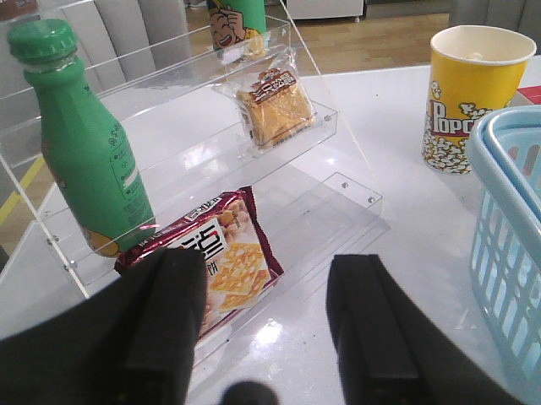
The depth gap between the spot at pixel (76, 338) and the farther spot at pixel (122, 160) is 27cm.
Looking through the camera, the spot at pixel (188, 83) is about 44cm away.
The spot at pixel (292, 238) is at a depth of 53cm.
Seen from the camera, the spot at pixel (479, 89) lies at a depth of 50cm.
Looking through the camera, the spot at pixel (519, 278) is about 34cm away.
